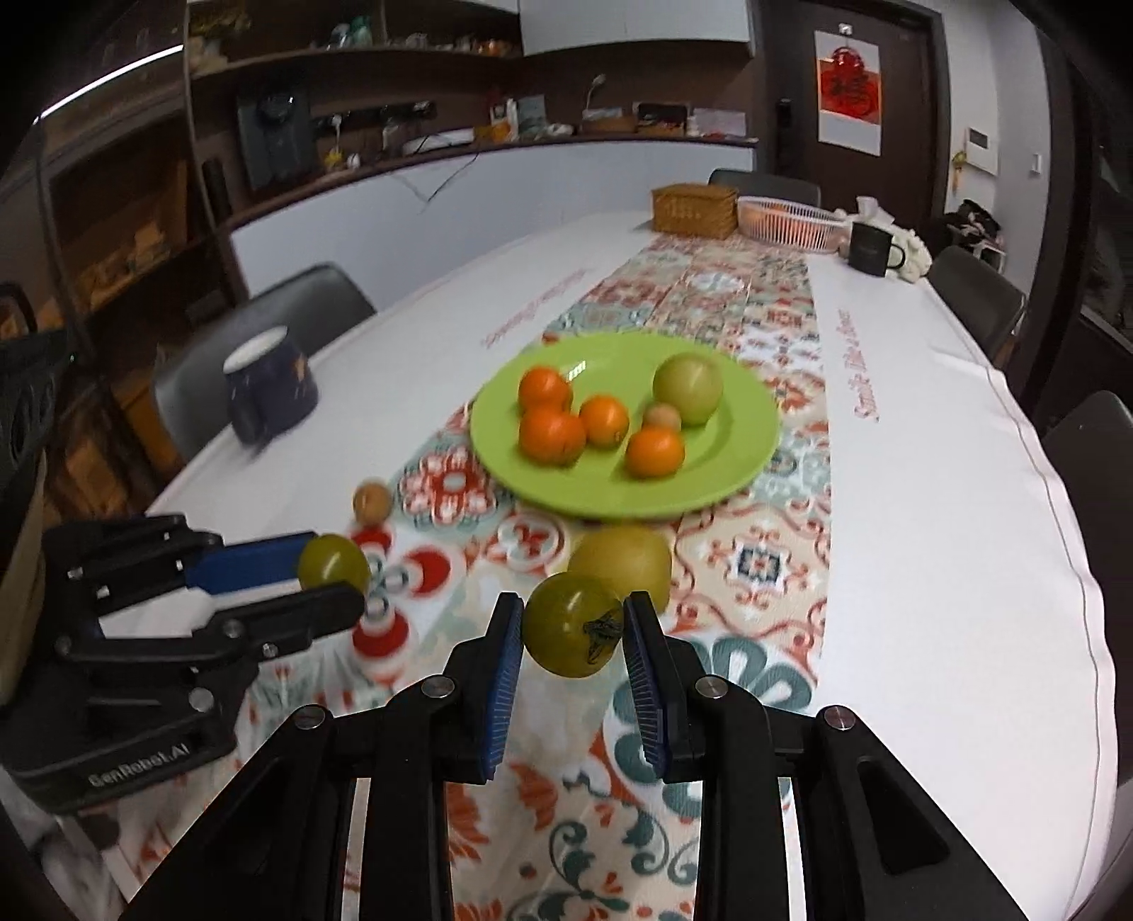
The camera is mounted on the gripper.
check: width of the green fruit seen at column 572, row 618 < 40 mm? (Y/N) Y
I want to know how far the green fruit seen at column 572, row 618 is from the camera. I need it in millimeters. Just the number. 107
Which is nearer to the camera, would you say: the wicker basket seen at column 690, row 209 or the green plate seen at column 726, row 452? green plate
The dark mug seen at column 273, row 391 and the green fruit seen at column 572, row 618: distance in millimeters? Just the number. 383
